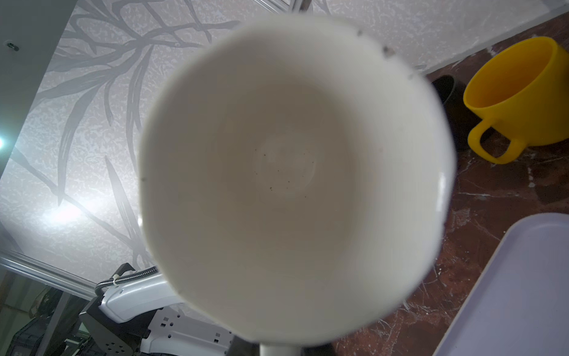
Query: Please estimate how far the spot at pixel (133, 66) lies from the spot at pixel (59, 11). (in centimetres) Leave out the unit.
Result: 21.1
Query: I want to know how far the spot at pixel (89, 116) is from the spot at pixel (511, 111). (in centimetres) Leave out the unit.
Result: 92.6
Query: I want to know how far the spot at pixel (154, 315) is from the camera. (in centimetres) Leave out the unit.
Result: 37.4
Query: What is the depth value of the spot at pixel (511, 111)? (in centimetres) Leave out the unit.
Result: 24.2
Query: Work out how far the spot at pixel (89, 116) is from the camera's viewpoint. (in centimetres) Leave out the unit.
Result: 60.4
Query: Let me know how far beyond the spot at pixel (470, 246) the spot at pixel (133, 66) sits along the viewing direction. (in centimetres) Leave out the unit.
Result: 31.9
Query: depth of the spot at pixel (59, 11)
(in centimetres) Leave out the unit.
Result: 55.6
